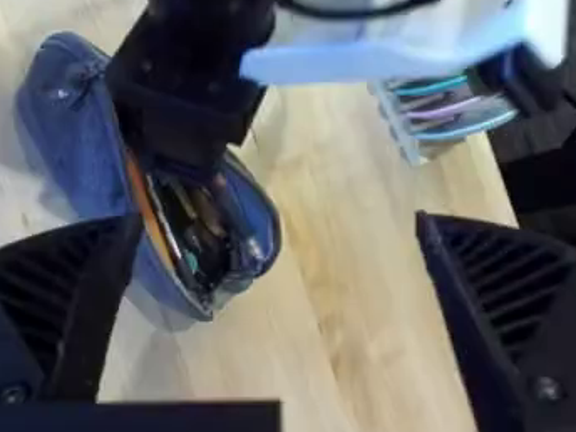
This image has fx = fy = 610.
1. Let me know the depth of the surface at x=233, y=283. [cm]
~48.8 cm
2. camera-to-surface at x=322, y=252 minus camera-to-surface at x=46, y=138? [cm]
~14.0 cm
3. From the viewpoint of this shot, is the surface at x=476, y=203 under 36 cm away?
no
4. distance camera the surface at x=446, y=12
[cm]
~24.6 cm
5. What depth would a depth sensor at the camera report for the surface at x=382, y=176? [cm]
~63.5 cm
